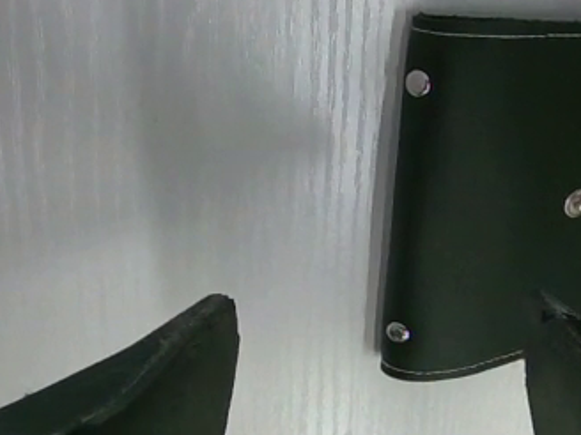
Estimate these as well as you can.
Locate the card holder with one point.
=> (523, 195)
